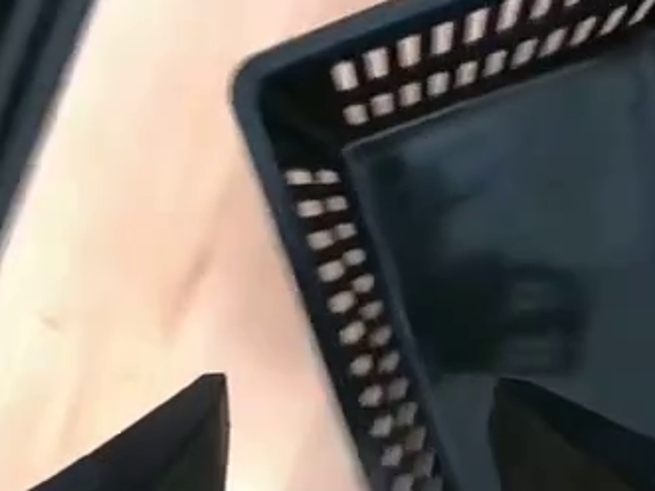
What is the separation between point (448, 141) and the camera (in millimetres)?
171

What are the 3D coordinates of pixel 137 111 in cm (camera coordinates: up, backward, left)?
(3.7, -17.8, 5.2)

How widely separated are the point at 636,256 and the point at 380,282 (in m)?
0.066

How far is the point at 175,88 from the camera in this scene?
0.581 feet

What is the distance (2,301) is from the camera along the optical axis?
0.184 m

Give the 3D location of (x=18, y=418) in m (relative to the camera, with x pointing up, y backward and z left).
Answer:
(-0.051, -0.185, 0.092)

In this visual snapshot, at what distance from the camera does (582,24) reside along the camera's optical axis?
0.150 meters

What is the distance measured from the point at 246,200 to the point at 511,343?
0.265 ft

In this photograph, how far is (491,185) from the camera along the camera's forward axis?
170 mm

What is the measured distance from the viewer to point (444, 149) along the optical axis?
17.1cm

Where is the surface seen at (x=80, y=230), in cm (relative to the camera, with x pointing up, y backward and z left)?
(0.4, -18.1, 7.0)

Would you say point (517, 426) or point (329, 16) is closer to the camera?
point (517, 426)

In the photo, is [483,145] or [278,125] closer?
[278,125]

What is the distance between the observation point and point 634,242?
168 mm

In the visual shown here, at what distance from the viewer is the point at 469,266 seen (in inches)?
6.75

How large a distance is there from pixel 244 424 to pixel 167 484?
0.375 feet

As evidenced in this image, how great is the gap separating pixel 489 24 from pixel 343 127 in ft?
0.140

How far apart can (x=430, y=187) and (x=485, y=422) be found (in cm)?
6.5

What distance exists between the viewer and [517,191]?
0.170 m

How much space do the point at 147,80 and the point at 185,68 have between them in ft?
0.036
